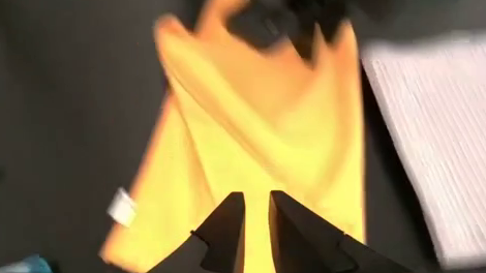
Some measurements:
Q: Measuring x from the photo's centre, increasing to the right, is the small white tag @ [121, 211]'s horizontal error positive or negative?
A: negative
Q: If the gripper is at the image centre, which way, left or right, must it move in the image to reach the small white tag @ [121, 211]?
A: left
